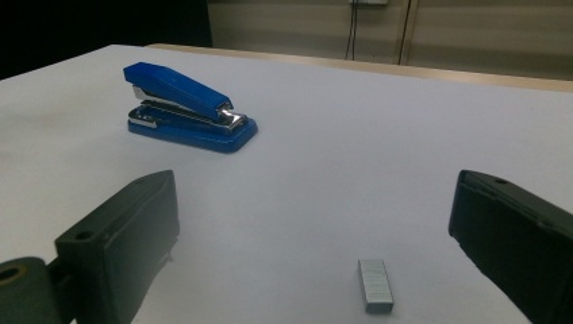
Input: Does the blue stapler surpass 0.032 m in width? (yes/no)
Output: Yes
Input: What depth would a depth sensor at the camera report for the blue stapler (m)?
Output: 0.272 m
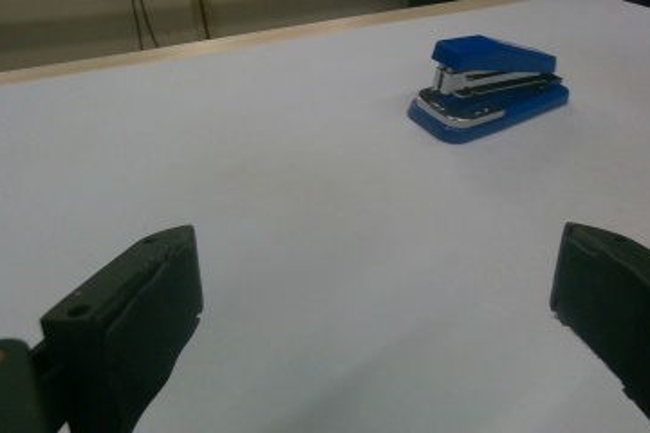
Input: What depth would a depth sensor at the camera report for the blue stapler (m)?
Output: 0.284 m
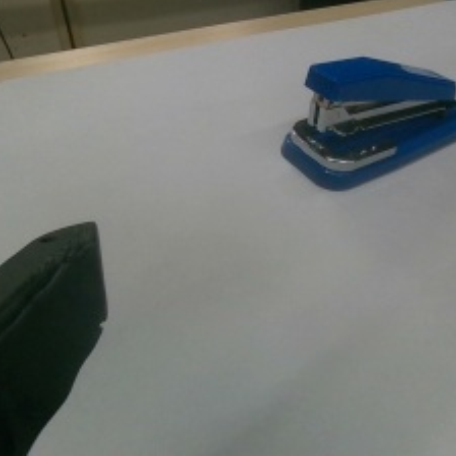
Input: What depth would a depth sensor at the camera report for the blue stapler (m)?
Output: 0.268 m
